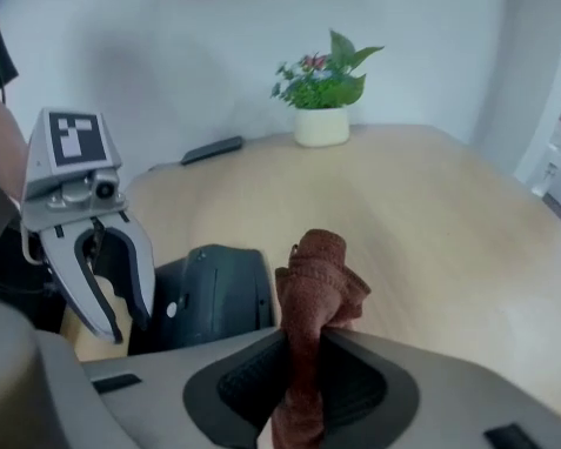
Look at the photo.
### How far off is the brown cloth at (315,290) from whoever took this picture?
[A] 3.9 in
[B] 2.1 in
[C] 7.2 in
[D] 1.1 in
A

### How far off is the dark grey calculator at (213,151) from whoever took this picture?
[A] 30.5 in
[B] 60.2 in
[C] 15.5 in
C

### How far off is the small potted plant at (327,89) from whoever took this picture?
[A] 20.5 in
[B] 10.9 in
B

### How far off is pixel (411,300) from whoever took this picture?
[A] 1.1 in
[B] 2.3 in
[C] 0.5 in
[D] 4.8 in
D

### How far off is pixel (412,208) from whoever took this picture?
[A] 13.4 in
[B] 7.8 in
B

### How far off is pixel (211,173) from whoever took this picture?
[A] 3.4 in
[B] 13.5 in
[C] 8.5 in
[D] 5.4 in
B

